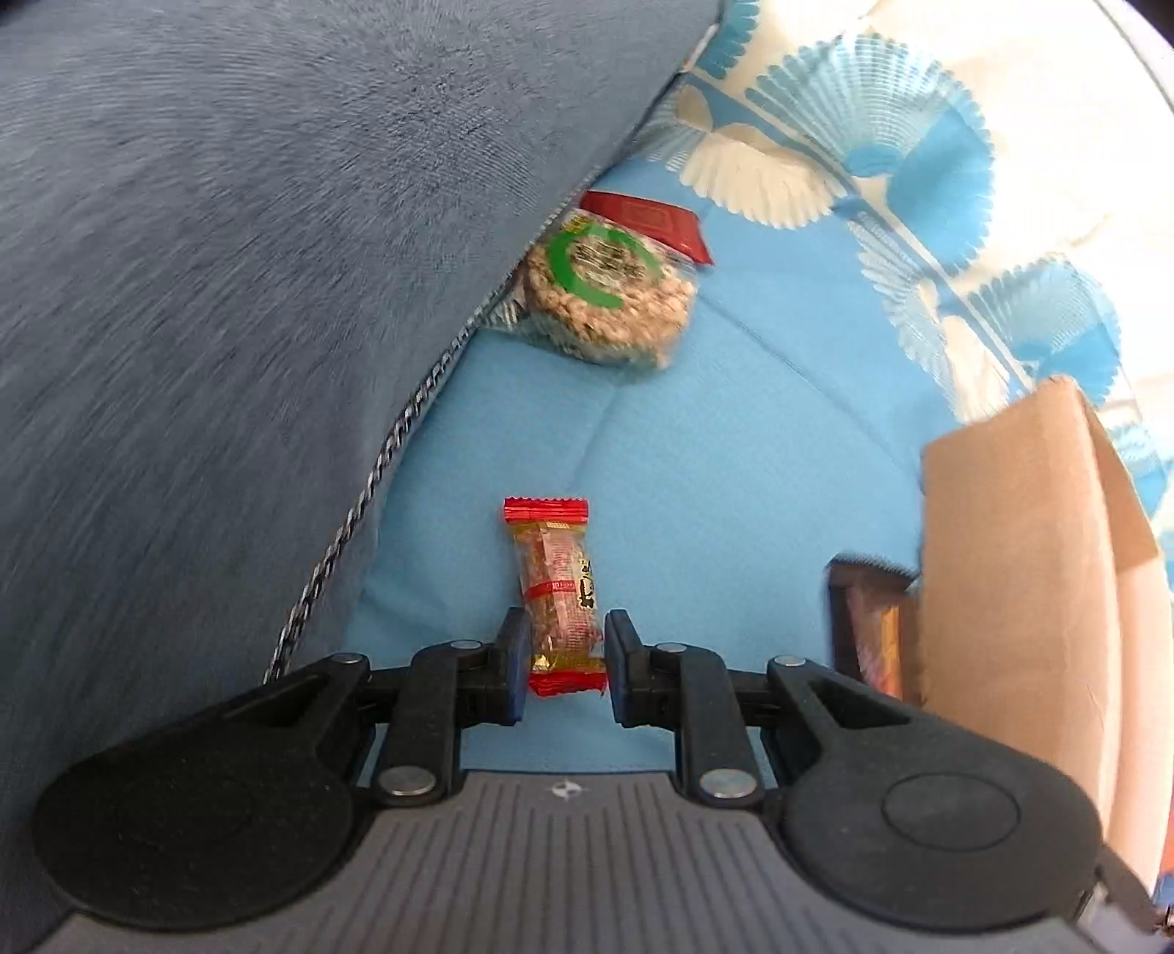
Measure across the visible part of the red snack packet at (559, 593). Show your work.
Real size ≈ 2.0 cm
Endpoints: (524, 598), (593, 590)
Size in pixels = √((593 − 524)² + (598 − 590)²) = 69 px
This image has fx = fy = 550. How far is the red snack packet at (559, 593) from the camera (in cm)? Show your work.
Depth = focal length × real size ÷ size in pixels = 550 × 2.0 ÷ 69 = 15.9 cm
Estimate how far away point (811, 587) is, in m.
0.241
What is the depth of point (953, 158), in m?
0.330
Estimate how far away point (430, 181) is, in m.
0.082
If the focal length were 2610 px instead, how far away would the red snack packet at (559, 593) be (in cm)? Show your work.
Depth = focal length × real size ÷ size in pixels = 2610 × 2.0 ÷ 69 = 75.7 cm
